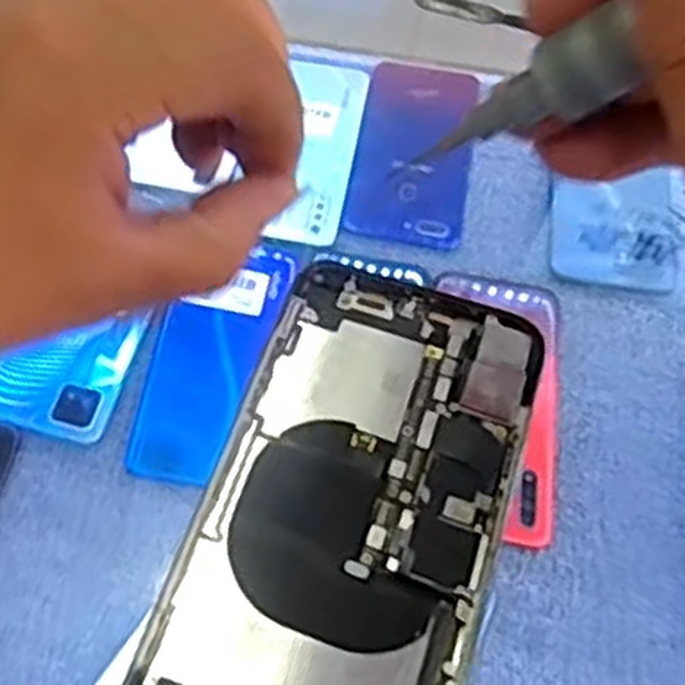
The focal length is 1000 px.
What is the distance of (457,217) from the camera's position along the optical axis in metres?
0.644

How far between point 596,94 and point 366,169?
1.481ft

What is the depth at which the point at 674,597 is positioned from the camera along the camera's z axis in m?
0.536

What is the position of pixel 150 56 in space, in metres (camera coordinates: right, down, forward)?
(-0.040, -0.060, 0.204)

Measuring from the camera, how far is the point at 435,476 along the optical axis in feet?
0.839

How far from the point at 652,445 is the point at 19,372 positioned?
13.89 inches

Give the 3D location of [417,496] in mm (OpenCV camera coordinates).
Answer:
(18, 37, 253)

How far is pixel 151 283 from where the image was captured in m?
0.237

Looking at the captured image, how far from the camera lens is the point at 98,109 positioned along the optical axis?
19.9cm

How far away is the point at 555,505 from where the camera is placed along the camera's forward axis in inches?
21.85

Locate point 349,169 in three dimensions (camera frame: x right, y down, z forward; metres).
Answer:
(0.004, -0.113, 0.650)

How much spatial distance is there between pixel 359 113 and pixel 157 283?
18.30 inches

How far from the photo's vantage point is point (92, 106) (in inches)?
7.81

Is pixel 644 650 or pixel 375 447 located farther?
pixel 644 650

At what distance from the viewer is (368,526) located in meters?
0.250

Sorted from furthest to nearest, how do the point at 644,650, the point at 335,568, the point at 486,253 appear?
1. the point at 486,253
2. the point at 644,650
3. the point at 335,568

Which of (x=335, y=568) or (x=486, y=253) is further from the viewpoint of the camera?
(x=486, y=253)

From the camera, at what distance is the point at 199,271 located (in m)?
0.243

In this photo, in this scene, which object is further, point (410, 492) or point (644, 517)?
point (644, 517)

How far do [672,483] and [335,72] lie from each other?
0.341 metres

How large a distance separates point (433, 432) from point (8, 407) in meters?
0.355

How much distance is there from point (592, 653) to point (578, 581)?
3.4cm

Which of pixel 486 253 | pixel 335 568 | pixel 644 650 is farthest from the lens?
pixel 486 253
